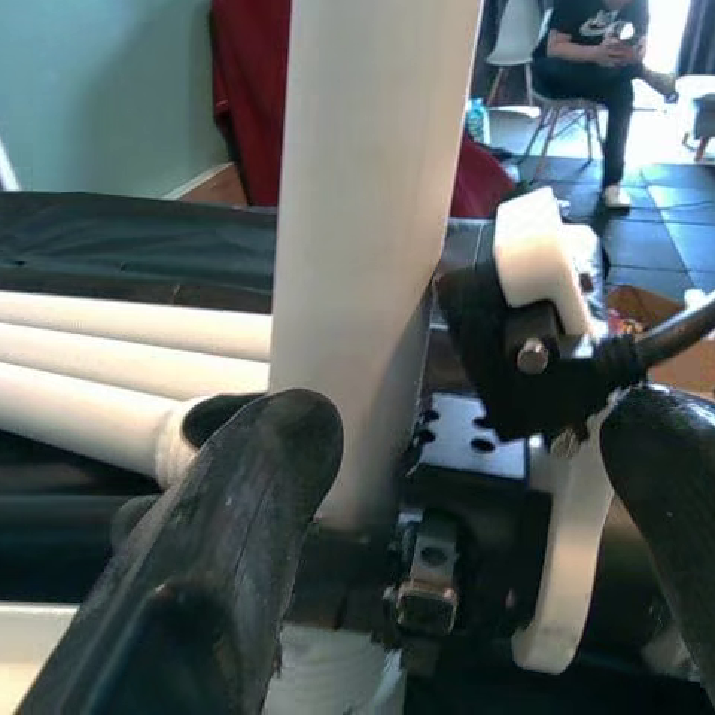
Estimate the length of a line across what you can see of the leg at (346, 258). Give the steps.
Actual span ≈ 3.4 cm
Opposite edges: (277, 254), (434, 265)
Span in pixels = √((434 - 277)² + (265 - 254)²) = 157 px
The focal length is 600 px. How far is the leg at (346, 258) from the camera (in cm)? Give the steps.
Depth = focal length × actual span / span in pixels = 600 × 3.4 / 157 = 13.0 cm
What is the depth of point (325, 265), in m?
0.12
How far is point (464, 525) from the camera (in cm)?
13.4
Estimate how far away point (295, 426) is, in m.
0.09
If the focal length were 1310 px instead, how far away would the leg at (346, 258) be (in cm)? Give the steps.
Depth = focal length × actual span / span in pixels = 1310 × 3.4 / 157 = 28.4 cm
